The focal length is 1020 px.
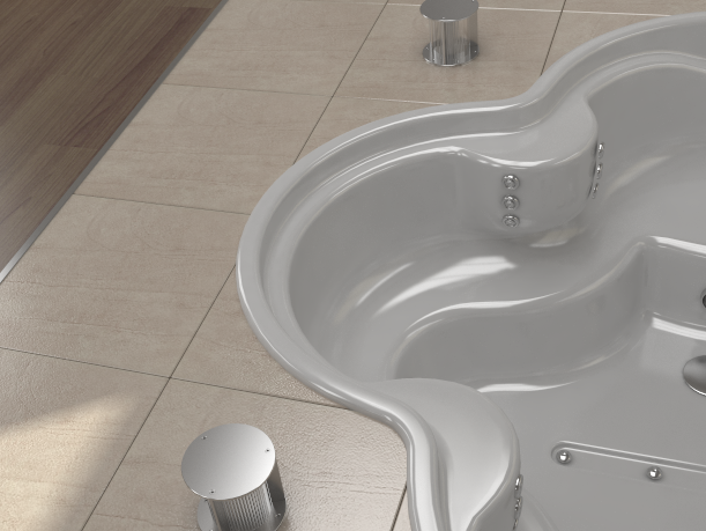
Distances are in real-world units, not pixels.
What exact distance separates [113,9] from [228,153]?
95 centimetres

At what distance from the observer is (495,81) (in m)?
2.60

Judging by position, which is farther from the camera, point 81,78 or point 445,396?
point 81,78

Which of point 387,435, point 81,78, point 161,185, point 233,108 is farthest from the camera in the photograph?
point 81,78

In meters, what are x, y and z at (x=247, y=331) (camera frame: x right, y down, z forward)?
(-0.21, 0.13, 2.00)

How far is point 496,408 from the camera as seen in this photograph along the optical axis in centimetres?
186

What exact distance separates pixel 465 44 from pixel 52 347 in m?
1.33

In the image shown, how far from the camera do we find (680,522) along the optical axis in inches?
91.6

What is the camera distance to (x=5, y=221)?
2360mm

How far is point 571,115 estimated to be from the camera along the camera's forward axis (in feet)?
8.35

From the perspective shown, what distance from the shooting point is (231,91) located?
2.70 meters

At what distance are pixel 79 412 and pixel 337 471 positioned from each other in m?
0.51

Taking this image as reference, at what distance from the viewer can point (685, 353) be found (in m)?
2.71

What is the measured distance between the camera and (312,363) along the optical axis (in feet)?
6.20

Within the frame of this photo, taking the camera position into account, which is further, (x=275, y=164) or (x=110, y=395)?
(x=275, y=164)

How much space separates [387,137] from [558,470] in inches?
35.3

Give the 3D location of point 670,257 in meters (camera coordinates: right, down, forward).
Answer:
(0.82, -0.02, 2.69)

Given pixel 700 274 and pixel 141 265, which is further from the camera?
pixel 700 274

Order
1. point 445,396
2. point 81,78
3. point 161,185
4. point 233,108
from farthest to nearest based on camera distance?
point 81,78, point 233,108, point 161,185, point 445,396

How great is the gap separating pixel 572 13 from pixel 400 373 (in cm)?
112

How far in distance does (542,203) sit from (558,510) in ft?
2.36

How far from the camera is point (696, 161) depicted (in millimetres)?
2865

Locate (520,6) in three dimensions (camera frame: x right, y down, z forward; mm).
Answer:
(465, -720, 2888)
